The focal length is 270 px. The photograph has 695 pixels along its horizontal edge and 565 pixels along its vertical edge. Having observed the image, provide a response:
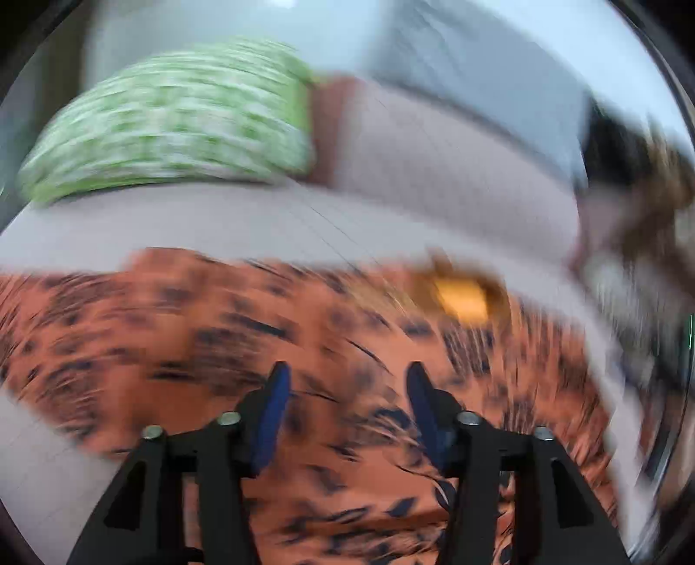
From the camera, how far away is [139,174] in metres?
0.261

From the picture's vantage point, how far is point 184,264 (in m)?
0.169

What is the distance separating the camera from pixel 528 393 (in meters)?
0.208

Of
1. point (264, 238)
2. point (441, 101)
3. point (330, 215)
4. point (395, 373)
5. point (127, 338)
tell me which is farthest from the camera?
point (441, 101)

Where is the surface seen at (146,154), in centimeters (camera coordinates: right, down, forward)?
(-27.0, -19.2, 24.3)

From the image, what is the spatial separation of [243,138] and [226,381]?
0.305m

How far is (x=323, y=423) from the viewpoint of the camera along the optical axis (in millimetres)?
147

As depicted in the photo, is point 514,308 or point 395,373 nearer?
point 395,373

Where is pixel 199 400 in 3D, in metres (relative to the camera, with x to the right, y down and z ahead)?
(-0.087, 0.060, 0.131)

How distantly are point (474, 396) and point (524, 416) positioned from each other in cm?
6.3

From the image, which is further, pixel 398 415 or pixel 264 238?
pixel 264 238

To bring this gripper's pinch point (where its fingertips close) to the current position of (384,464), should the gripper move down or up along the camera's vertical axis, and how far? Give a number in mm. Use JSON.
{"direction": "down", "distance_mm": 64}

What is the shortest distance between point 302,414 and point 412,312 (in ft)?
0.449

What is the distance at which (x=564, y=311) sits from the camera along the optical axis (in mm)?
355

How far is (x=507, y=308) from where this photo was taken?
0.958ft

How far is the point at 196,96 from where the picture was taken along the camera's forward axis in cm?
23.2

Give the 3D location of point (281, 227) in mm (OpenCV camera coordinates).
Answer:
(-72, -75, 277)

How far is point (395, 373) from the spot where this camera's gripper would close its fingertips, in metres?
0.071

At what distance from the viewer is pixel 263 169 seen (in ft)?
1.117

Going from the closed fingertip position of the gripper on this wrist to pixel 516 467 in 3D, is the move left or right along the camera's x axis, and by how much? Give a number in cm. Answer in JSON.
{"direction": "right", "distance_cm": 5.5}

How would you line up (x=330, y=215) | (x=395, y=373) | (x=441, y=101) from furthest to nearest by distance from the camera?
(x=441, y=101), (x=330, y=215), (x=395, y=373)

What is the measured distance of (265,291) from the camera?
19.7 cm

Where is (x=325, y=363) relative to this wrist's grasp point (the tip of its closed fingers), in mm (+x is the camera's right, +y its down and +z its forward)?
(-15, 10, 48)

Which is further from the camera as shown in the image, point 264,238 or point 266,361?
point 264,238

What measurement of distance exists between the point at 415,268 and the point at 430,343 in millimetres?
93

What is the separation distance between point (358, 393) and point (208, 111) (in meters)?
0.364

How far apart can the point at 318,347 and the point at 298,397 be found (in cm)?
4.1
